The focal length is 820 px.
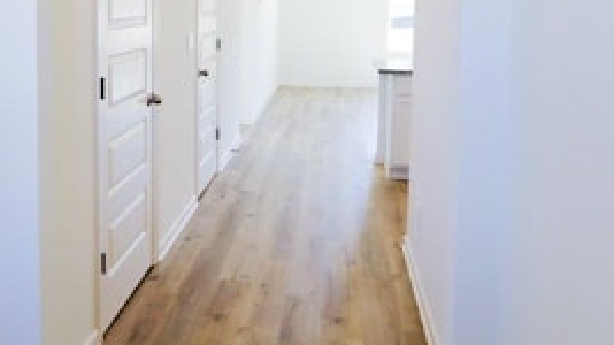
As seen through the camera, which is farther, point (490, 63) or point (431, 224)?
point (431, 224)

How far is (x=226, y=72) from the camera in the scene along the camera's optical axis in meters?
7.04

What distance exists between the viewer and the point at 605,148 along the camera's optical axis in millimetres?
1459

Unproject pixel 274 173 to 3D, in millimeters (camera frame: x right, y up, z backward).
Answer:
(-276, -4, -6798)

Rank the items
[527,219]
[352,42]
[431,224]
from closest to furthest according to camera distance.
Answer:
[527,219] → [431,224] → [352,42]

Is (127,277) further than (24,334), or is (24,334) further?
(127,277)

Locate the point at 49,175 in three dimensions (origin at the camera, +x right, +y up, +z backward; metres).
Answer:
(-0.76, -0.01, -2.36)

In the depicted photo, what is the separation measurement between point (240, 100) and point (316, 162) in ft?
4.57

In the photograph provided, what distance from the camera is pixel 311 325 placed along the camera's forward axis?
3731 millimetres

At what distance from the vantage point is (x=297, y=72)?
12992 mm

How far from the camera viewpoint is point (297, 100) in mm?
11463

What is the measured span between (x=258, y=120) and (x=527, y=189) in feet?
25.3

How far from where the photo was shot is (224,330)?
3.62 meters

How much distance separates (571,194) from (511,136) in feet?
1.44

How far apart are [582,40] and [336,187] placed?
4846 mm

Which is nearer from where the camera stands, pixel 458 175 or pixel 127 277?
pixel 458 175

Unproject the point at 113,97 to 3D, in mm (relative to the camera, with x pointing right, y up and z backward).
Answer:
(-813, 314, -3374)

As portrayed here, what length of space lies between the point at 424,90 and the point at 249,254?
152cm

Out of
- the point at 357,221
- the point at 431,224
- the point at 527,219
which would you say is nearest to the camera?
the point at 527,219

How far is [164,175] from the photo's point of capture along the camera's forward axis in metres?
4.50

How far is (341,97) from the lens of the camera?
38.8 ft

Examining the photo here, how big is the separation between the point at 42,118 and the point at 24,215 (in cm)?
28

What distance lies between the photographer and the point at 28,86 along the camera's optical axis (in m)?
2.22
